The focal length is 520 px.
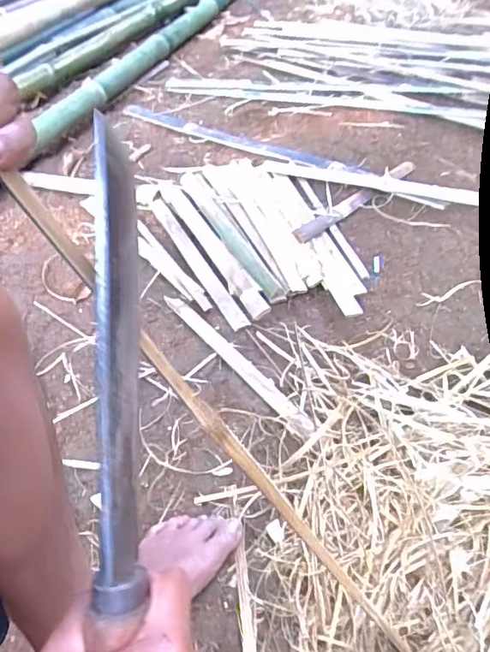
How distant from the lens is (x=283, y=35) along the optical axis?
1613 mm

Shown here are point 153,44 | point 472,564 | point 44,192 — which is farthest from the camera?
point 153,44

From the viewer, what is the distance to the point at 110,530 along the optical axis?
0.237 meters

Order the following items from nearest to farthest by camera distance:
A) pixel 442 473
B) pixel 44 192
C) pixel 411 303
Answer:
pixel 442 473, pixel 411 303, pixel 44 192

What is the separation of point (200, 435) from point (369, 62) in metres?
1.223

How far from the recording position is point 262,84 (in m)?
1.422

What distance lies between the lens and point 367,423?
677mm

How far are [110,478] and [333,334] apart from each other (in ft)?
2.141

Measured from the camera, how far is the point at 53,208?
3.643 feet

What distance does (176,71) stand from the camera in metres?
1.558

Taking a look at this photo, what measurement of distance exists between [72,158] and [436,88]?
3.017 feet

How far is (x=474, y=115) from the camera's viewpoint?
126.8 cm

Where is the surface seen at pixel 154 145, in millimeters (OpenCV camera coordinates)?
(-217, -436, 1259)

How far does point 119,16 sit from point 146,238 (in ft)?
3.962

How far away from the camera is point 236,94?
4.633 feet

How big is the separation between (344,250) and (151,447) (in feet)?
1.614

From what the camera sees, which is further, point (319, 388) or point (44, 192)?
point (44, 192)

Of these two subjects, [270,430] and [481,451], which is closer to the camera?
[481,451]

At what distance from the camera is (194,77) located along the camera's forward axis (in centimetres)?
149.4

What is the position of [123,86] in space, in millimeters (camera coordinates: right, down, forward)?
(-357, -706, 1542)

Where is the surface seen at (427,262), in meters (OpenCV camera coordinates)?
(0.319, -0.111, 0.912)

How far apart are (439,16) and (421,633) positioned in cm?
191.3

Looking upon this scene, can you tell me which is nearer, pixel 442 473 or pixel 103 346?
pixel 103 346
